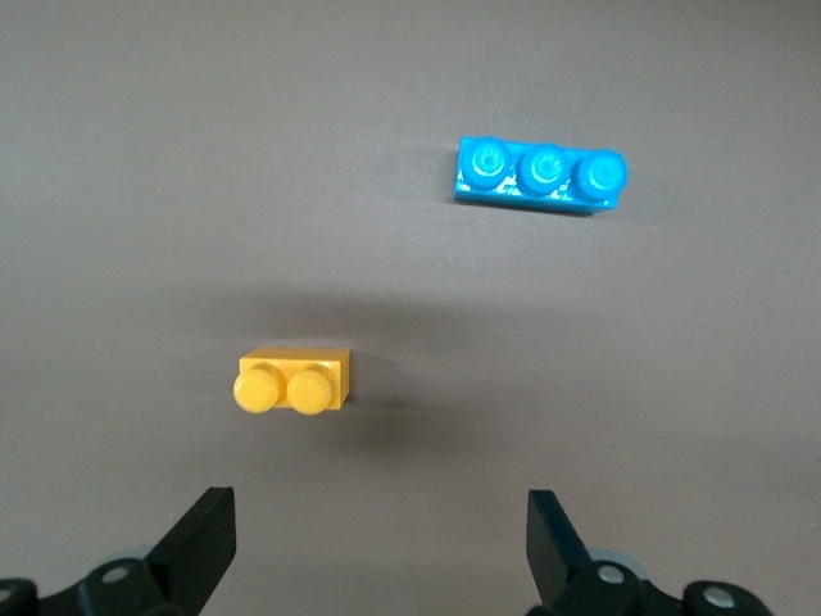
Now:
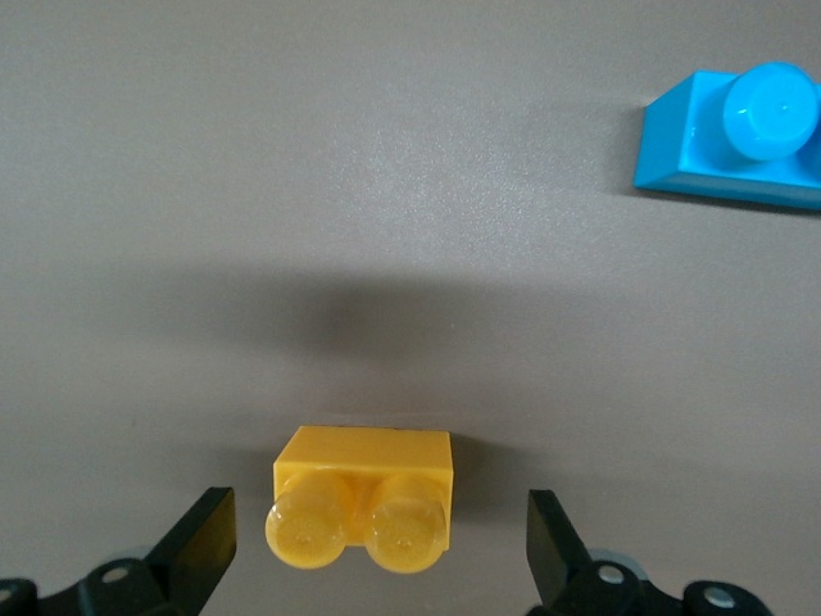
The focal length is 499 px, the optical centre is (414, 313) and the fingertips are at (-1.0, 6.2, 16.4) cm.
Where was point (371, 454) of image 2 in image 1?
[298, 356]
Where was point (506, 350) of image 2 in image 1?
[381, 299]
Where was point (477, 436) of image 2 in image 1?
[367, 352]
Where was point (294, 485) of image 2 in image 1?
[251, 369]
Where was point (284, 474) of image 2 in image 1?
[245, 363]
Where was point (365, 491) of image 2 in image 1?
[292, 374]
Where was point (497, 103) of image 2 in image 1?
[369, 150]
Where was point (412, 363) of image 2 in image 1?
[325, 308]
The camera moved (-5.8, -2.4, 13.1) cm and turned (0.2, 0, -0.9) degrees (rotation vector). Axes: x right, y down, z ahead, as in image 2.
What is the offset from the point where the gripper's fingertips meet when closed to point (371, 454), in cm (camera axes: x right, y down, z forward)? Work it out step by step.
Same point in image 1: (298, 356)
Lens distortion: small
Without the rotation = (298, 356) rotated by (-0.2, 0, 0.9) degrees = (297, 356)
Parallax in y = 356 - 454 = -98 px
Pixels from centre = 356 - 313 = 43 px
Depth = (focal length * move down - pixels from centre * move ahead) / parallax = (499 * (-2.4) - 43 * 13.1) / (-98) = (-1197.6 - 563.3) / (-98) = -1760.9 / (-98) = 18.0 cm
Right of the camera = (x - centre x) * depth / focal length = (371 - 414) * 18.0 / 499 = -1.6 cm
Down from the camera = (y - centre y) * depth / focal length = (454 - 313) * 18.0 / 499 = 5.1 cm
From the fingertips = (right, down, depth) - fingertips = (-1.6, 5.1, 18.0) - (-1.0, 6.2, 16.4) = (-0.6, -1.1, 1.6) cm
Would closing now pinch that exact spot? no
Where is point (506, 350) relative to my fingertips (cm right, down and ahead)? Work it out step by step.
Same point in image 1: (381, 299)
Lens distortion: small
Without the rotation = (381, 299) rotated by (-0.2, 0, 0.9) degrees = (381, 300)
Parallax in x = 381 - 506 = -125 px
Pixels from centre = 381 - 414 = -33 px
Depth = (focal length * move right - pixels from centre * move ahead) / parallax = (499 * (-5.8) - (-33) * 13.1) / (-125) = (-2894.2 - (-432.3)) / (-125) = -2461.9 / (-125) = 19.7 cm
Right of the camera = (x - centre x) * depth / focal length = (506 - 414) * 19.7 / 499 = 3.6 cm
Down from the camera = (y - centre y) * depth / focal length = (350 - 313) * 19.7 / 499 = 1.5 cm
From the fingertips = (right, down, depth) - fingertips = (3.6, 1.5, 19.7) - (-1.0, 6.2, 16.4) = (4.6, -4.7, 3.3) cm
Would closing now pinch that exact spot? no
